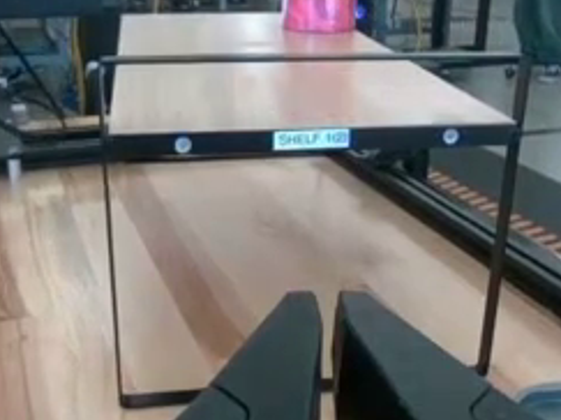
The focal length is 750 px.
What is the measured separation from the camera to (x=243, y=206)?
2.147 feet

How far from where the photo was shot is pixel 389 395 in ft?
0.24

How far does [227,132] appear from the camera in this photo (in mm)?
346

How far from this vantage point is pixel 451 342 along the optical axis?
0.46 metres

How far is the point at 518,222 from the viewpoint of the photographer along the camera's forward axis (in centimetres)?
254.6

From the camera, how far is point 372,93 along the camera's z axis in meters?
0.42

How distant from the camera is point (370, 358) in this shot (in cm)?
8.2

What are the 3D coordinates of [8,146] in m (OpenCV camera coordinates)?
(-0.263, -0.061, 0.717)

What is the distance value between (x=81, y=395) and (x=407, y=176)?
385mm

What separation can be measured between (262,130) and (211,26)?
297 millimetres

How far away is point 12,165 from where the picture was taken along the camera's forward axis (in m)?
0.71

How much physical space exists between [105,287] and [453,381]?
45.8cm

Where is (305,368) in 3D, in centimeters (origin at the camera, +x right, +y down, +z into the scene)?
(0.3, 1.6, 7.8)

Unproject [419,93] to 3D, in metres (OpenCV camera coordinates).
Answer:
(0.076, -0.065, 0.419)

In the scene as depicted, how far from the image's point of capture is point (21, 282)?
51.5cm

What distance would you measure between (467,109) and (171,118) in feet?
0.49
